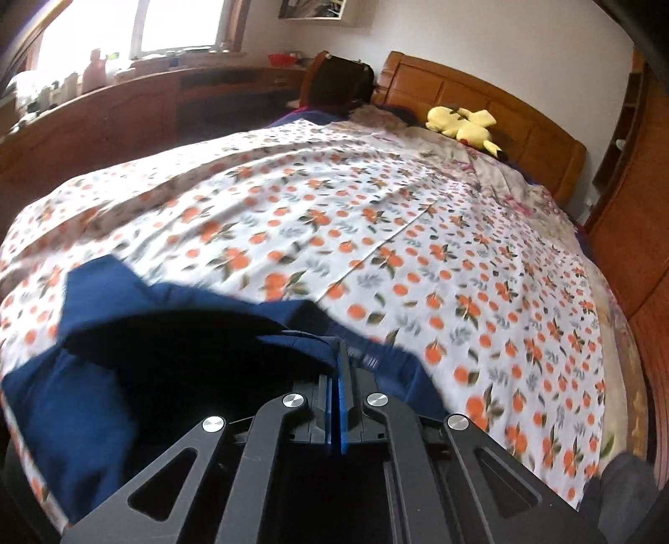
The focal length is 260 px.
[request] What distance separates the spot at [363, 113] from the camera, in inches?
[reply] 46.8 in.
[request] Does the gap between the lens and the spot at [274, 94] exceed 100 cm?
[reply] Yes.
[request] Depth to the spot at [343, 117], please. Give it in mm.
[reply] 1089 mm.
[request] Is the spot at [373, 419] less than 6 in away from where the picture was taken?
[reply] Yes.
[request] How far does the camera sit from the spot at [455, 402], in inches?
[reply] 9.1 in.
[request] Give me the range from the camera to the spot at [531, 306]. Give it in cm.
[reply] 37.7 cm.
